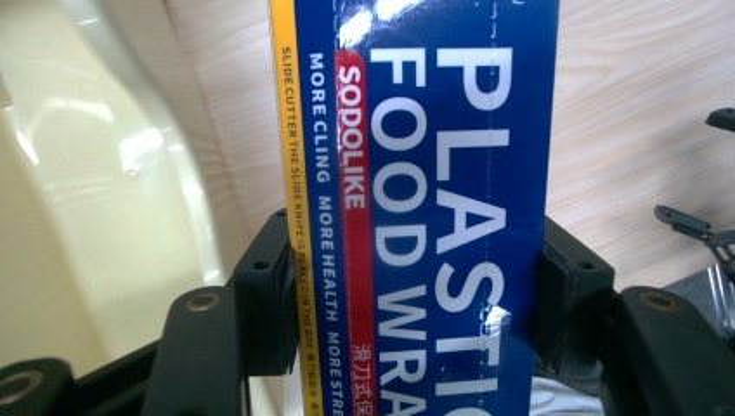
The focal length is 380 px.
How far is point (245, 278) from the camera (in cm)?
7.2
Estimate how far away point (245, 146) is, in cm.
30.7
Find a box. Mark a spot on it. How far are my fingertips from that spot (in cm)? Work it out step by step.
Where the fingertips would meet: pixel (399, 233), depth: about 11.4 cm
Box: pixel (415, 78), depth: about 7.1 cm
Forward = object depth - fingertip depth = 7.1 - 11.4 = -4.3 cm
Right of the fingertips: about -0.1 cm
Down from the fingertips: about -3.2 cm
Straight-line distance = sqrt(forward^2 + right^2 + down^2) = sqrt((-4.3)^2 + (-0.1)^2 + (-3.2)^2) = 5.4 cm
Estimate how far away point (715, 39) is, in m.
0.368
